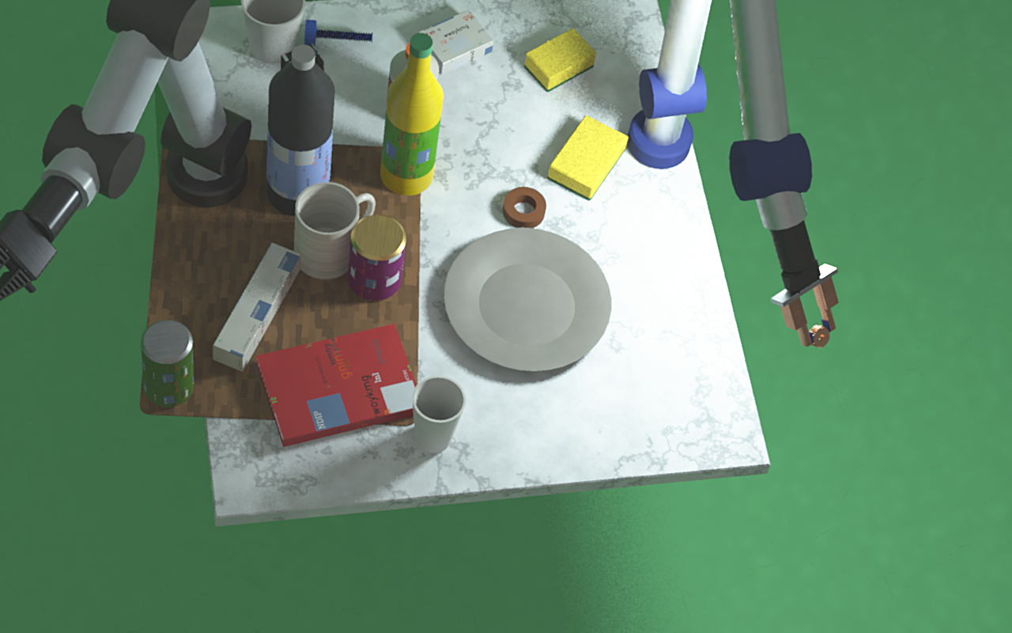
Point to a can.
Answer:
[167,363]

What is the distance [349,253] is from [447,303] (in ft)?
0.50

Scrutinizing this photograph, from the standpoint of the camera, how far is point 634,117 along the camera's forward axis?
334.7 cm

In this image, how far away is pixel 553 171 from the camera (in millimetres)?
3291

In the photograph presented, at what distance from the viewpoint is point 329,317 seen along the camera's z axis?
315.3cm

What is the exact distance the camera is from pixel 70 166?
9.086 feet

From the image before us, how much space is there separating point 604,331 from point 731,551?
82.5 centimetres

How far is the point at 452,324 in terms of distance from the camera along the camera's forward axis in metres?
3.15

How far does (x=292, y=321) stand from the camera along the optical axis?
3143 mm

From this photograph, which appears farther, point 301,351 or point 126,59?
point 301,351

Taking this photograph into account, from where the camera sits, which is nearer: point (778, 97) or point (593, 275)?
point (778, 97)

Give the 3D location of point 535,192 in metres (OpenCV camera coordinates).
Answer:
(0.042, -0.176, 3.276)

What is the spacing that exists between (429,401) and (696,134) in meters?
1.42

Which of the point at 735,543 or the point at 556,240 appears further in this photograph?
the point at 735,543

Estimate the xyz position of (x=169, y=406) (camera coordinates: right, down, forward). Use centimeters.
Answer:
(-44.4, 11.9, 304.8)

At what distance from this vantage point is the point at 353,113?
3.34m

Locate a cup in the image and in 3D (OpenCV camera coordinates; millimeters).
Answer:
(272, 27), at (-332, -411, 3281)

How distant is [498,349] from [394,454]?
213 mm

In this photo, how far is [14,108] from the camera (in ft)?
13.73
